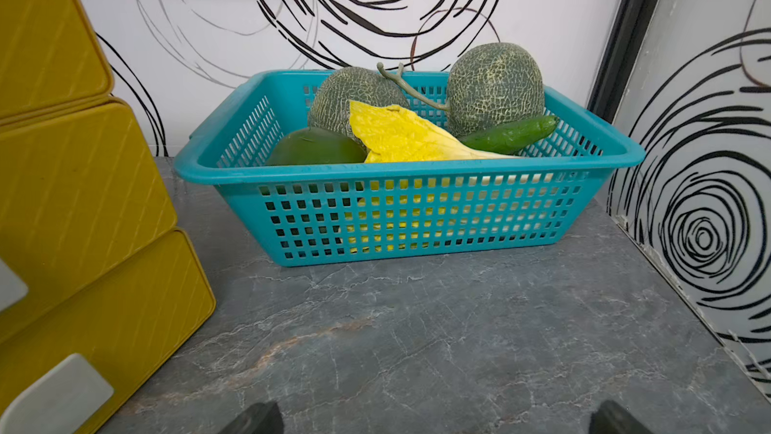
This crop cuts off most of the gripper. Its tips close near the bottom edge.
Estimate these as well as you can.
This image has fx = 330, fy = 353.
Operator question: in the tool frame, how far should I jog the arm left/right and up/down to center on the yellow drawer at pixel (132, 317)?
6.9 inches to the left / 1.4 inches down
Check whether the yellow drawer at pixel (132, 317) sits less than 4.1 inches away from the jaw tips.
No
